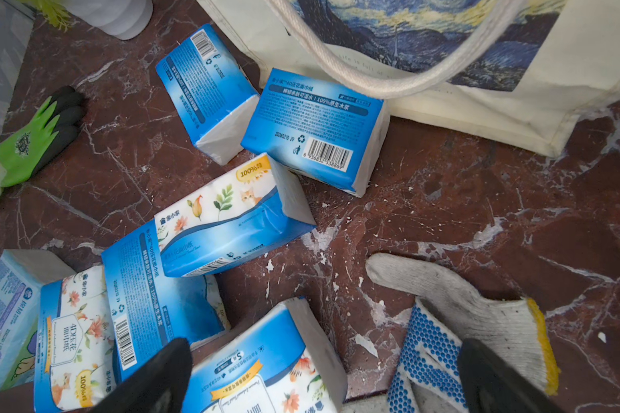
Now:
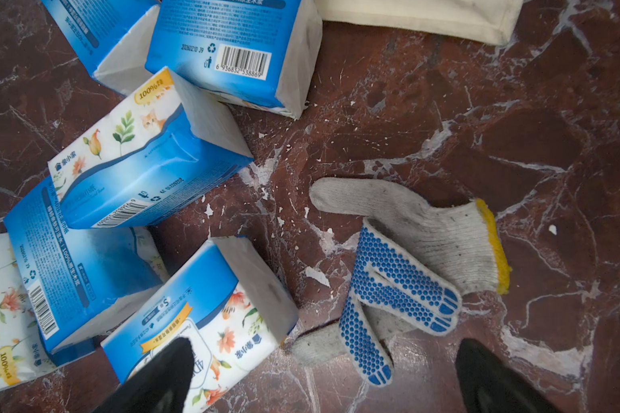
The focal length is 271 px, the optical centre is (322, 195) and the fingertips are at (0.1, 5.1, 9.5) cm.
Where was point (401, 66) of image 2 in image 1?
[457, 162]
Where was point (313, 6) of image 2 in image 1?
[387, 110]
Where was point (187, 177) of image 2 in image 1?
[267, 243]
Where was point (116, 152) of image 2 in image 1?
[214, 216]
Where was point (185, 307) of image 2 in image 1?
[256, 363]
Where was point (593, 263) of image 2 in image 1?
out of view
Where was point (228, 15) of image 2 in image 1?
[318, 115]
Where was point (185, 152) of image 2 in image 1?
[272, 226]
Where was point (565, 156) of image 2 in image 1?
[614, 267]
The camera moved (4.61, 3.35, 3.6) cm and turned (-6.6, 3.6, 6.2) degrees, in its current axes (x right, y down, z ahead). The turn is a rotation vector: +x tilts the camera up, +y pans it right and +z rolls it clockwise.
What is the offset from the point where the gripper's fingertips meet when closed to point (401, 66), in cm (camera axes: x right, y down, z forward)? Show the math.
Same point in image 1: (457, 162)
Lens distortion: small, but non-square pixels can throw off triangulation
Estimated depth: about 25.9 cm
Right of the camera: about 7.6 cm
Down from the camera: about -11.5 cm
From the fingertips = (right, down, depth) - fingertips = (7.6, -11.5, 25.9) - (0.1, 5.1, 9.5) = (7.5, -16.6, 16.4) cm
Would closing now pinch that exact spot? no
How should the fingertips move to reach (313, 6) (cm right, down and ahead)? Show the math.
Same point in image 1: (387, 110)
Lens distortion: small, but non-square pixels can throw off triangulation
Estimated depth: about 23.3 cm
Right of the camera: about -0.8 cm
Down from the camera: about -15.2 cm
From the fingertips = (right, down, depth) - fingertips = (-0.8, -15.2, 23.3) - (0.1, 5.1, 9.5) = (-0.9, -20.3, 13.8) cm
Would closing now pinch that exact spot? no
